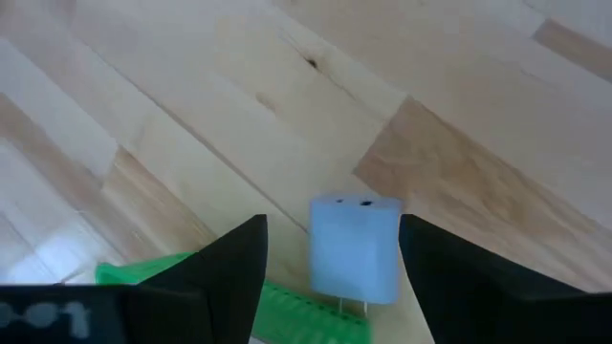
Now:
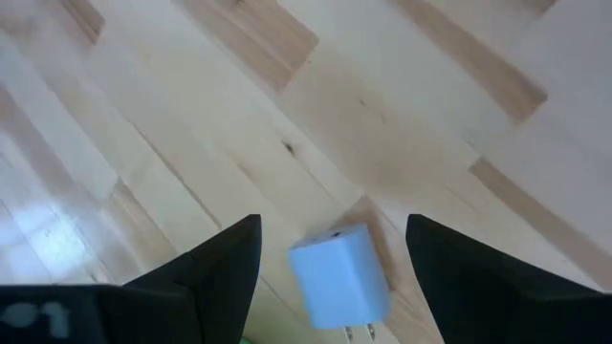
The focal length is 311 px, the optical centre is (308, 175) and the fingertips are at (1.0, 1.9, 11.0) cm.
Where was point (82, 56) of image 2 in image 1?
[67, 19]
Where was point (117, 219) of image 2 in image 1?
[123, 194]
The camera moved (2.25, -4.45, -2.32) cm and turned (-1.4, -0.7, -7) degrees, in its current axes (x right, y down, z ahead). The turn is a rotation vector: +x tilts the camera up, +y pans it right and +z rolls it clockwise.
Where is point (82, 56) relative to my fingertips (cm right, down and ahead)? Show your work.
In image 1: (67, 19)
Lens distortion: small
Without the rotation = (67, 19) rotated by (1.4, 0.7, 7) degrees = (91, -17)
Shift in y = -17 − 56 = -73 px
Pixels from centre = -17 − 175 = -192 px
Depth = (focal length × move down − pixels from centre × move ahead) / shift = (311 × (-4.45) − (-192) × (-2.32)) / (-73) = (-1383.95 − 445.44) / (-73) = -1829.39 / (-73) = 25.1 cm
Right of the camera ≈ -18.4 cm
Down from the camera ≈ -9.7 cm
Offset = (right, down, depth) − fingertips = (-18.4, -9.7, 25.1) − (1.0, 1.9, 11.0) = (-19.4, -11.6, 14.1) cm
Between the fingers? no
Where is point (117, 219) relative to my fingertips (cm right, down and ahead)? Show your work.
In image 1: (123, 194)
Lens distortion: small
Without the rotation = (123, 194) rotated by (1.4, 0.7, 7) degrees = (128, 164)
Shift in y = 164 − 219 = -55 px
Pixels from centre = 164 − 175 = -11 px
Depth = (focal length × move down − pixels from centre × move ahead) / shift = (311 × (-4.45) − (-11) × (-2.32)) / (-55) = (-1383.95 − 25.52) / (-55) = -1409.47 / (-55) = 25.6 cm
Right of the camera ≈ -15.9 cm
Down from the camera ≈ 3.7 cm
Offset = (right, down, depth) − fingertips = (-15.9, 3.7, 25.6) − (1.0, 1.9, 11.0) = (-16.9, 1.8, 14.6) cm
Between the fingers? no
